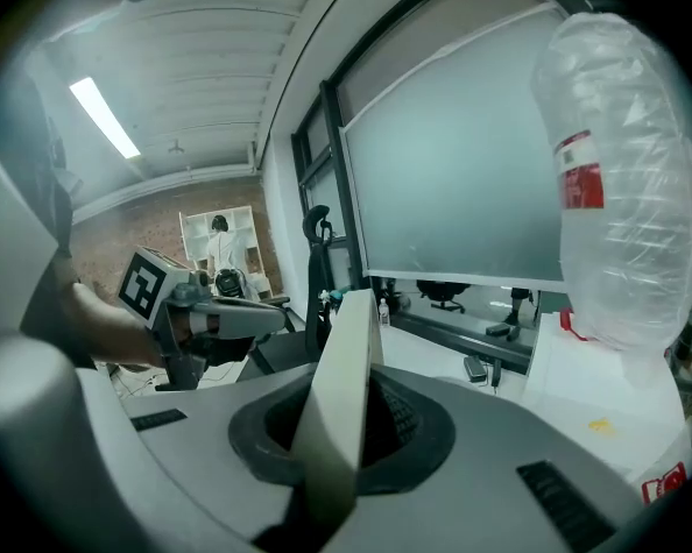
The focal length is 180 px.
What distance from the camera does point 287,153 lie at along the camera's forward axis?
75.39 inches

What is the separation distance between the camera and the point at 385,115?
2.828ft

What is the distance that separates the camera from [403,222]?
1035 mm

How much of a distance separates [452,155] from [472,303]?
0.81m

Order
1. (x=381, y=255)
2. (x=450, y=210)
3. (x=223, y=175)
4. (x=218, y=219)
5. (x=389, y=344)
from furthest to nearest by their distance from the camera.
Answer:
1. (x=223, y=175)
2. (x=218, y=219)
3. (x=381, y=255)
4. (x=389, y=344)
5. (x=450, y=210)

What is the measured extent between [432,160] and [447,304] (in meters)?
0.87

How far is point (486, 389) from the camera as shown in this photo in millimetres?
550

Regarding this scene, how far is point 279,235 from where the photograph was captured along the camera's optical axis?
2.46 meters

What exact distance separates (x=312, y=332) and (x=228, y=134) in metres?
2.86

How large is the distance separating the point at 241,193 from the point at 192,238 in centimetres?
109.9

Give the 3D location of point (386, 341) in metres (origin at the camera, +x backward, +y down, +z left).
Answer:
(-1.108, 0.431, -0.265)

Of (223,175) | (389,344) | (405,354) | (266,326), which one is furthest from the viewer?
(223,175)

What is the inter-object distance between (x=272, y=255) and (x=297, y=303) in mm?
1098

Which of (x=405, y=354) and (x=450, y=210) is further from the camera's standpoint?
(x=405, y=354)

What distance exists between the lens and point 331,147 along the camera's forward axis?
1238mm

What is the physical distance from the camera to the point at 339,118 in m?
1.18

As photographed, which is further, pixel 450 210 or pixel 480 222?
pixel 450 210

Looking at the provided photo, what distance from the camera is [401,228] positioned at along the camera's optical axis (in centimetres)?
106.1

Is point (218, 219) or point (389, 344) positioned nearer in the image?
point (389, 344)

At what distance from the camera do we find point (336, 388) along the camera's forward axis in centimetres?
7.2

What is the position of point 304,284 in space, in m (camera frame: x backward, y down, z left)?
(-2.273, 0.108, 0.543)

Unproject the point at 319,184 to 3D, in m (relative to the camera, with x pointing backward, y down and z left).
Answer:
(-1.764, -0.998, 0.284)

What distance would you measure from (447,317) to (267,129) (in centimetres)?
280.4
